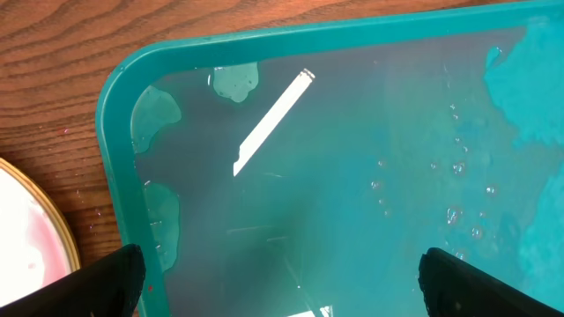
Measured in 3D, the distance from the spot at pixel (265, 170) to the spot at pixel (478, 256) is 19.6 centimeters.
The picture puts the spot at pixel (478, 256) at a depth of 23.9 centimeters.
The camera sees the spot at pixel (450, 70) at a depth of 22.8 centimeters.
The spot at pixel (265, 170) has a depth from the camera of 19.6 centimeters.
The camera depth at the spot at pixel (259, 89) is 19.3 centimeters.
